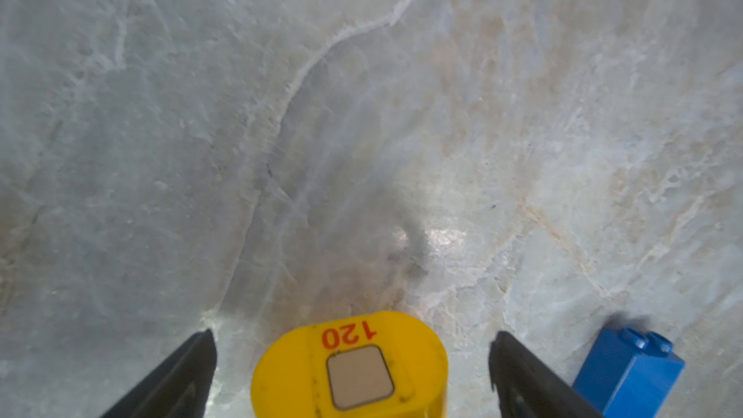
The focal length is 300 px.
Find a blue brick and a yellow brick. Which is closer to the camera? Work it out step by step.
Blue brick: at (626, 380), depth ≈ 13.4 cm
Yellow brick: at (350, 380), depth ≈ 9.1 cm
Comparison: 9.1 < 13.4
Answer: yellow brick
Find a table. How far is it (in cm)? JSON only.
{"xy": [347, 86], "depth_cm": 9.5}
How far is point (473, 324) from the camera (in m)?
0.129
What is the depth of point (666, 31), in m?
0.110
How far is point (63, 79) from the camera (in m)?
0.082
